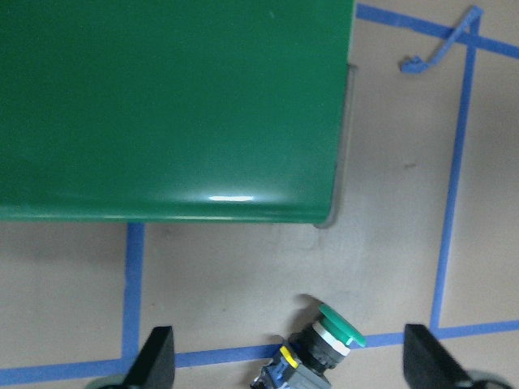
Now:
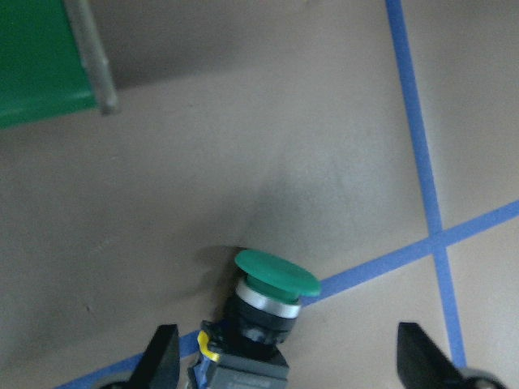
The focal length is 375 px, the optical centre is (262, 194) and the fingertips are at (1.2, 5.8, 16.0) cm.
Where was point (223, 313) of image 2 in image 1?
[298, 338]
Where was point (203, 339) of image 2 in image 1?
[286, 351]
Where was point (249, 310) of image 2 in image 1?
[320, 341]
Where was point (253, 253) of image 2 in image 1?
[327, 307]
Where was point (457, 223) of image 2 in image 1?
[450, 326]
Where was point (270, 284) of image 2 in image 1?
[339, 331]
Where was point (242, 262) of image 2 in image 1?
[323, 310]
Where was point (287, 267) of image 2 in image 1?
[345, 322]
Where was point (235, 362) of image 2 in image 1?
[303, 371]
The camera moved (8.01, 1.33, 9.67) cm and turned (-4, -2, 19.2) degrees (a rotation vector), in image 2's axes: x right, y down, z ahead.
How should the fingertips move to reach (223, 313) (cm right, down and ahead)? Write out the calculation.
In image 1: (298, 338)
Lens distortion: small
With the camera's turn undone = (298, 338) rotated by (4, 2, -19.2) degrees = (350, 288)
Parallax in x = 350 − 223 = 127 px
Pixels from centre = 350 − 262 = 88 px
Depth = (focal length × move right − pixels from centre × move ahead) / parallax = (375 × 8.01 − 88 × 9.67) / 127 = (3003.75 − 850.96) / 127 = 2152.79 / 127 = 17.0 cm
Right of the camera = (x − centre x) × depth / focal length = (223 − 262) × 17.0 / 375 = -1.8 cm
Down from the camera = (y − centre y) × depth / focal length = (313 − 194) × 17.0 / 375 = 5.4 cm
Offset = (right, down, depth) − fingertips = (-1.8, 5.4, 17.0) − (1.2, 5.8, 16.0) = (-3.0, -0.4, 1.0) cm
If I closed now, would that point be between the fingertips? maybe
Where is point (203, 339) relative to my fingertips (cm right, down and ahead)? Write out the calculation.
In image 1: (286, 351)
Lens distortion: small
With the camera's turn undone = (286, 351) rotated by (4, 2, -19.2) degrees = (343, 304)
Parallax in x = 343 − 203 = 140 px
Pixels from centre = 343 − 262 = 81 px
Depth = (focal length × move right − pixels from centre × move ahead) / parallax = (375 × 8.01 − 81 × 9.67) / 140 = (3003.75 − 783.27) / 140 = 2220.48 / 140 = 15.9 cm
Right of the camera = (x − centre x) × depth / focal length = (203 − 262) × 15.9 / 375 = -2.5 cm
Down from the camera = (y − centre y) × depth / focal length = (339 − 194) × 15.9 / 375 = 6.1 cm
Offset = (right, down, depth) − fingertips = (-2.5, 6.1, 15.9) − (1.2, 5.8, 16.0) = (-3.7, 0.3, -0.1) cm
If I closed now, would that point be between the fingertips? maybe
